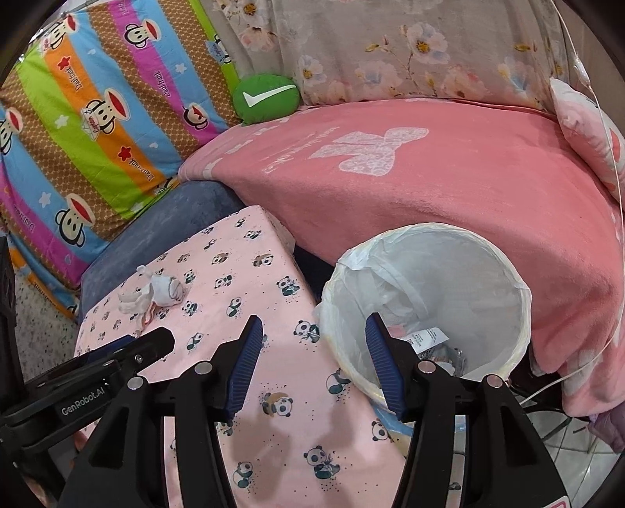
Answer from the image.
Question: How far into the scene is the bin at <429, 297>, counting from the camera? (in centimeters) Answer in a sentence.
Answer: The bin at <429, 297> is at a depth of 39.0 centimeters.

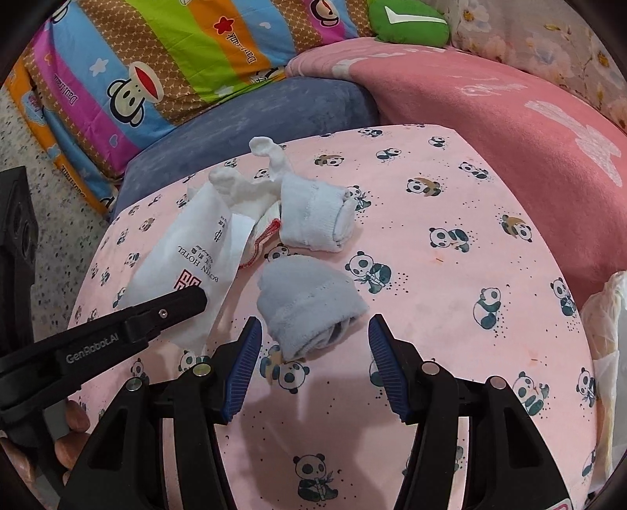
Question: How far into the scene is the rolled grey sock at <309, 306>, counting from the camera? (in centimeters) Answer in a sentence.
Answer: The rolled grey sock at <309, 306> is at a depth of 12.9 centimeters.

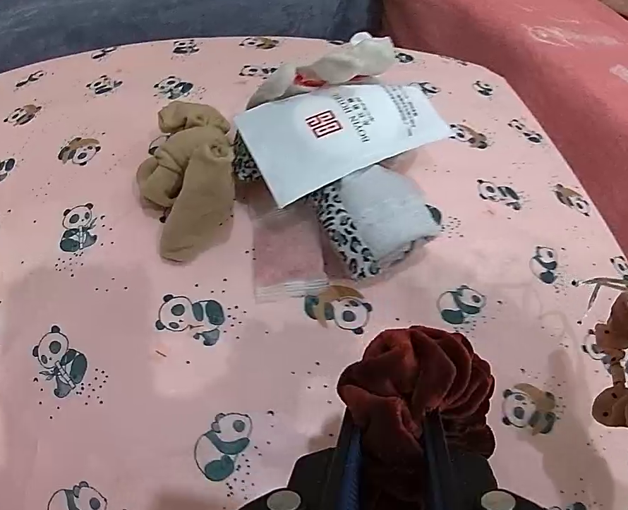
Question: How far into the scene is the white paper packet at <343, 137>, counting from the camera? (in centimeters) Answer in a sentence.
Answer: The white paper packet at <343, 137> is at a depth of 22.1 centimeters.

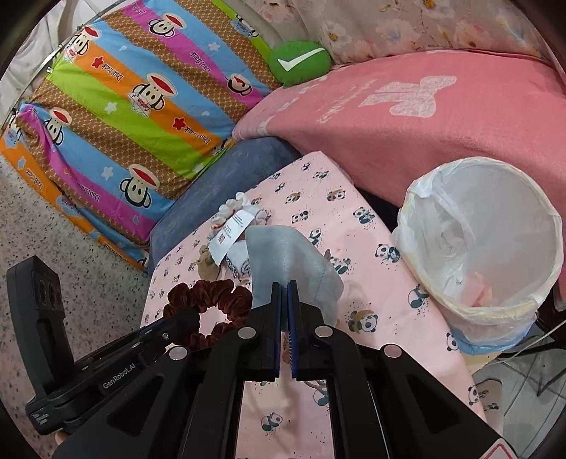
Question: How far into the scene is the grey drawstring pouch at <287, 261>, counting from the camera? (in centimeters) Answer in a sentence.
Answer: The grey drawstring pouch at <287, 261> is at a depth of 14.1 centimeters.

